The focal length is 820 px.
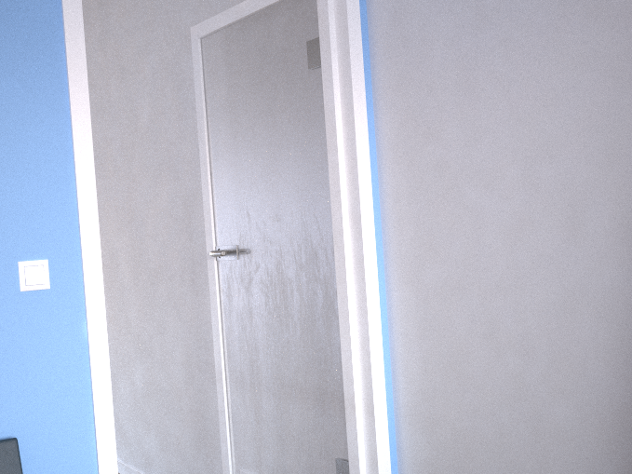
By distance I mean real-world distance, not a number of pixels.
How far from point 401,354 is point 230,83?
1333 mm

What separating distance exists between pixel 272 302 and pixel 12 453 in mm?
1334

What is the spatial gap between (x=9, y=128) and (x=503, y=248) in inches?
55.8

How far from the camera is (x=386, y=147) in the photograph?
282cm

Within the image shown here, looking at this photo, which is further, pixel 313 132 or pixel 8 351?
pixel 313 132

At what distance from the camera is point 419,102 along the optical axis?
8.78ft

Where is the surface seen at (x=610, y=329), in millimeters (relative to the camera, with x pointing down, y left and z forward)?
(237, -753, 2134)

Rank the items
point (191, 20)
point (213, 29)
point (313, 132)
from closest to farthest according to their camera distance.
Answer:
point (313, 132) → point (213, 29) → point (191, 20)

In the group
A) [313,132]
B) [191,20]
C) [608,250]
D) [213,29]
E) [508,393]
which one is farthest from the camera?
[191,20]

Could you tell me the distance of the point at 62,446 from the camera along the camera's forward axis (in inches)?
87.2

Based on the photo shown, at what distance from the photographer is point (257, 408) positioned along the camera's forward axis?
11.0 ft

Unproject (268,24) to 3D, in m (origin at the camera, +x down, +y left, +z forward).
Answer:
(-0.80, 0.18, 3.15)

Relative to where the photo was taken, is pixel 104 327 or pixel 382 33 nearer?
pixel 104 327

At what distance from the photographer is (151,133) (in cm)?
444

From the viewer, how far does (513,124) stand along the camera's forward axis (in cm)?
236

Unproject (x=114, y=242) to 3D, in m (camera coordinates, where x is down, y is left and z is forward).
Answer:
(0.03, 1.23, 4.99)

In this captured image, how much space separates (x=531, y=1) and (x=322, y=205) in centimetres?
102

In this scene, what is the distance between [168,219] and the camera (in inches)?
171

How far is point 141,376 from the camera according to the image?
4770mm

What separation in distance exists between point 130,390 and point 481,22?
335 cm

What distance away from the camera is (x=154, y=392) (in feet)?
15.2

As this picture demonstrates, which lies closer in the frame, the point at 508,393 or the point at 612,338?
the point at 612,338

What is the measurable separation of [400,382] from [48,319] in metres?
1.22
